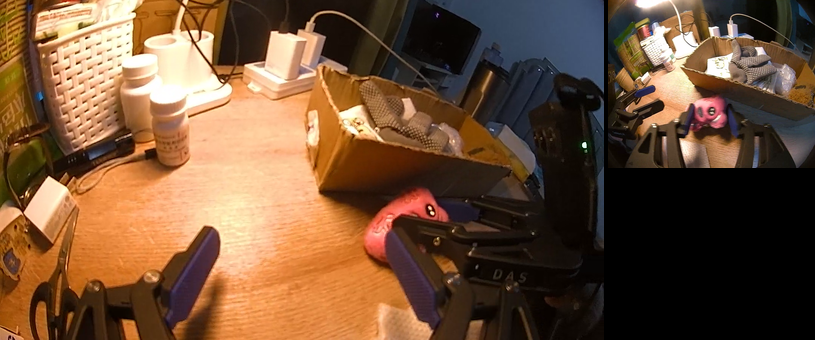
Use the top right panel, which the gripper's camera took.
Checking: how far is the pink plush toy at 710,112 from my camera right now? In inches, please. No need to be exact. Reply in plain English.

The camera sees the pink plush toy at 710,112 at a depth of 4 inches.

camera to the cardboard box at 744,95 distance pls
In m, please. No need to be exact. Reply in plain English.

The depth of the cardboard box at 744,95 is 0.10 metres.

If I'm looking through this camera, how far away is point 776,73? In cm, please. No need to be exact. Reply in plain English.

In this image, the depth of point 776,73 is roughly 10 centimetres.

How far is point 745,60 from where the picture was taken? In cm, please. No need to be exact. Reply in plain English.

Point 745,60 has a depth from the camera of 12 centimetres.

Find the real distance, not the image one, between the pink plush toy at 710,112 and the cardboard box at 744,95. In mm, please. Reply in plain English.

A string stretched from the pink plush toy at 710,112 to the cardboard box at 744,95 would measure 51 millimetres.

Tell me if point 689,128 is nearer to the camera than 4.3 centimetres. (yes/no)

no

